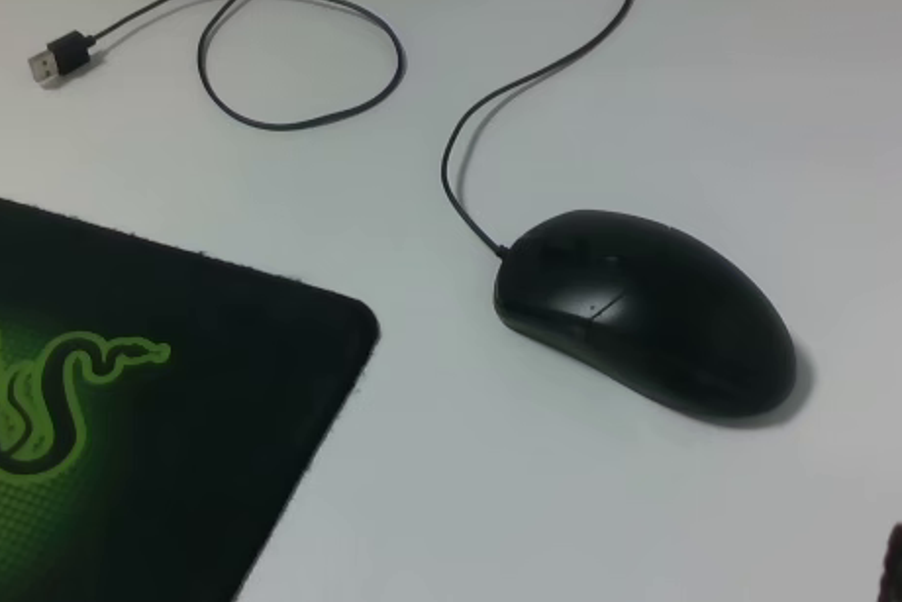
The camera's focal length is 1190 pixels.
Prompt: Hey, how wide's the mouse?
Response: 6.0 cm.

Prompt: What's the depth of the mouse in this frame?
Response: 41.4 cm.

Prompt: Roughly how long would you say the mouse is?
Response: 11.2 cm.

